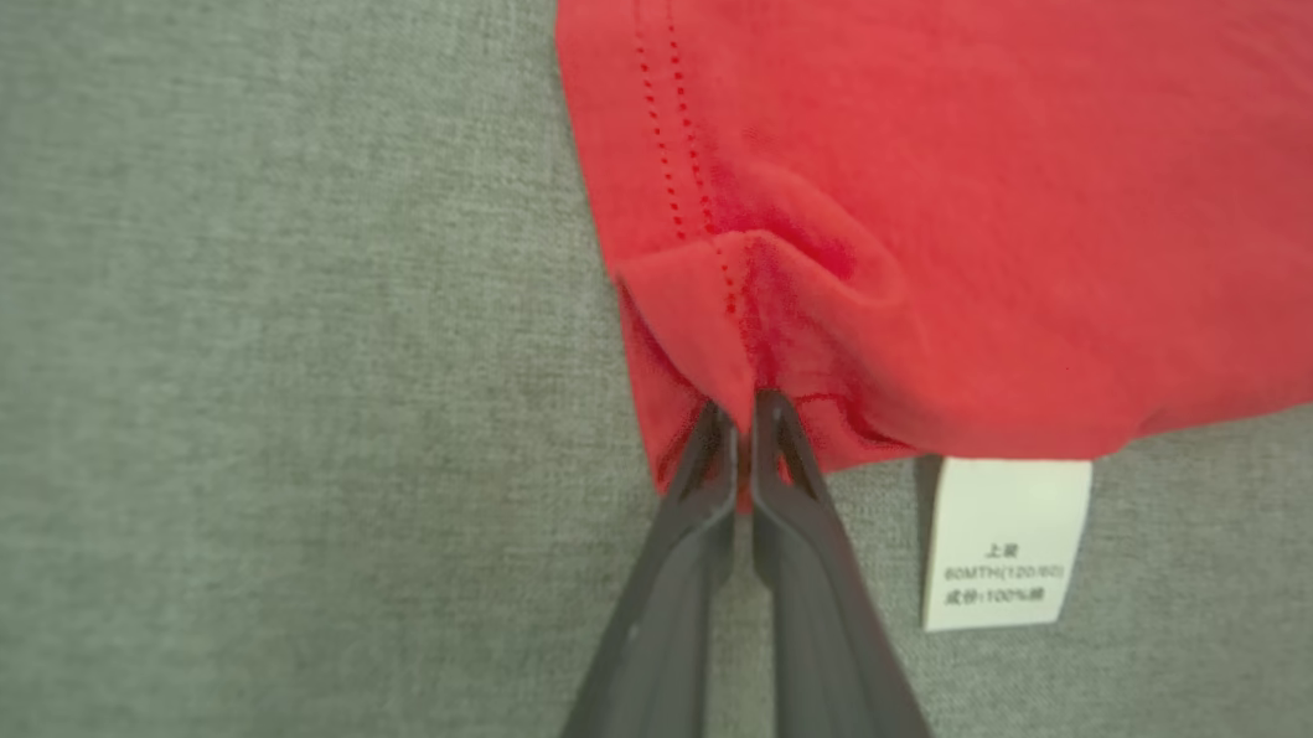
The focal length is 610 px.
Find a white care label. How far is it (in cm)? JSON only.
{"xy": [1006, 542], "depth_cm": 9.9}
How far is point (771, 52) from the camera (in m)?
0.10
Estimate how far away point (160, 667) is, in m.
0.07
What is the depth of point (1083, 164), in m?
0.12
